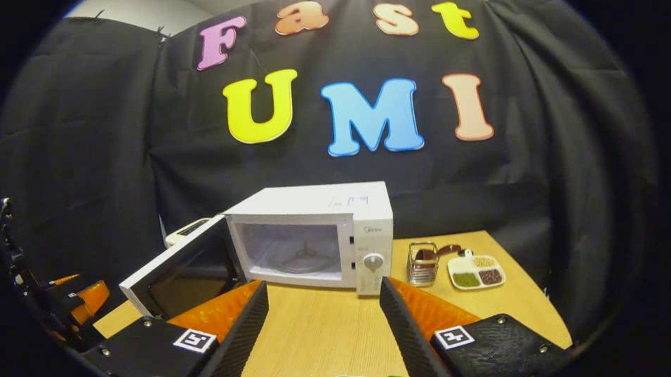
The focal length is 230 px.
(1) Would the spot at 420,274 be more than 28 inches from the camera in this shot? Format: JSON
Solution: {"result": false}
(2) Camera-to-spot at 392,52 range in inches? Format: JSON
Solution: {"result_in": 27.3}
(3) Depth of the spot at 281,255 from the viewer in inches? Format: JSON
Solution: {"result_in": 22.7}
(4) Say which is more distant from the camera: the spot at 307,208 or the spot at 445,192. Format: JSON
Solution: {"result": "spot at 445,192"}
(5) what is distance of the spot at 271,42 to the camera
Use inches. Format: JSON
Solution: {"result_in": 28.7}
